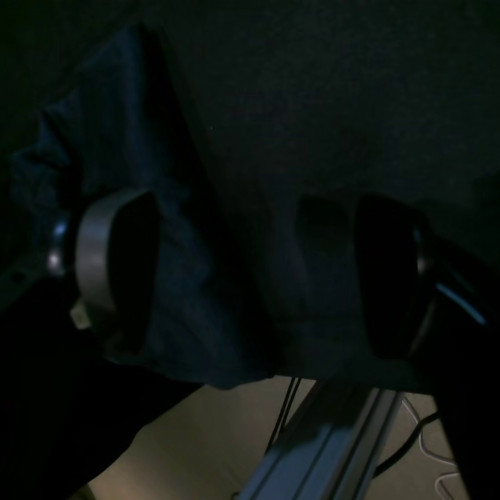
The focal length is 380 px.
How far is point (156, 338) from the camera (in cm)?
28.1
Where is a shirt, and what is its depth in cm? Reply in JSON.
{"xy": [126, 138], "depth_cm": 23.5}
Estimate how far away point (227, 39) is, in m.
0.195
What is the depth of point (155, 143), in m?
0.224
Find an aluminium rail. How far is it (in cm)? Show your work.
Location: (328, 438)
Edge pixels: (285, 433), (375, 468)
Size in pixels = √((375 − 285)² + (468 − 433)²) = 97 px
Real size ≈ 8.3 cm
Depth = focal length × real size / size in pixels = 380 × 8.3 / 97 = 32.5 cm
